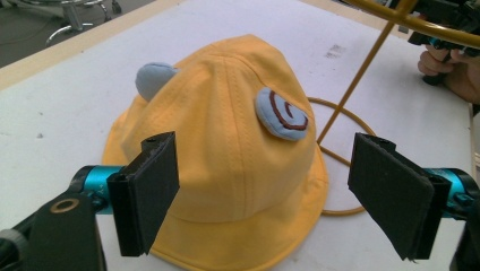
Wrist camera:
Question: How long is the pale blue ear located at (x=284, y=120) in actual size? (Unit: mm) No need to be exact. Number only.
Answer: 41

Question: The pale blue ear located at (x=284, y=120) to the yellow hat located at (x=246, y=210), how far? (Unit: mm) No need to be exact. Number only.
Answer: 66

